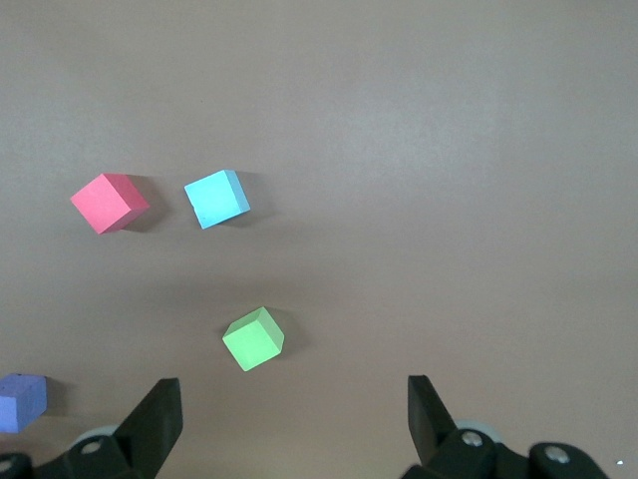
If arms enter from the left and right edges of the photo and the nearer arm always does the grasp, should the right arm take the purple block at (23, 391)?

no

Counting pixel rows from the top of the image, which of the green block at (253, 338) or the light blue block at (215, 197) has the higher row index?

the green block

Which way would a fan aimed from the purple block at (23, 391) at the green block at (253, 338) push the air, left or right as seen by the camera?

right

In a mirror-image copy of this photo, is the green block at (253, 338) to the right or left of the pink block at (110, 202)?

left

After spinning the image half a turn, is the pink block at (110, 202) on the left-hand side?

no

